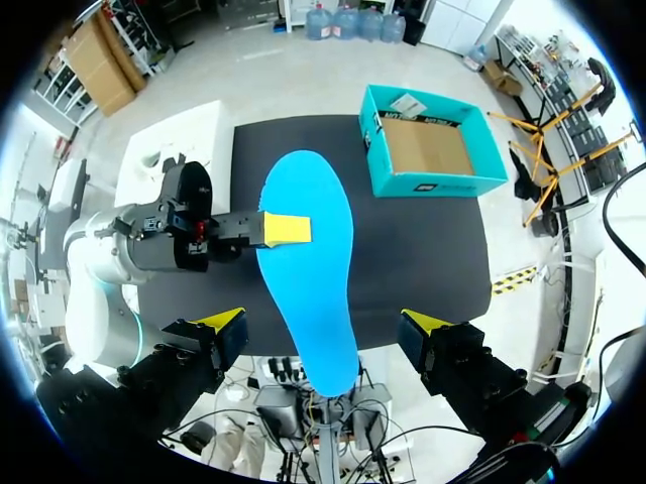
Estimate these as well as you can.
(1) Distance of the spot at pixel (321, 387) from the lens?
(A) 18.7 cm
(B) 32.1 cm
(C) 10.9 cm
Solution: A
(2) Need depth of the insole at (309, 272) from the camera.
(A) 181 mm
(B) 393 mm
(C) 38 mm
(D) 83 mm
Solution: A
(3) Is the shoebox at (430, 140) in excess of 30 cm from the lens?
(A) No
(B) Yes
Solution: B
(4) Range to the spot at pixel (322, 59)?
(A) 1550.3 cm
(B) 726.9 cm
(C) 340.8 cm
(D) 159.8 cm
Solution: D
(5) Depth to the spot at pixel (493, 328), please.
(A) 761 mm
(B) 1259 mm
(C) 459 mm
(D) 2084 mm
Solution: B
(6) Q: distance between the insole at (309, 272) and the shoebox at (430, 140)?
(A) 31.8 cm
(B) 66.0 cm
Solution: B
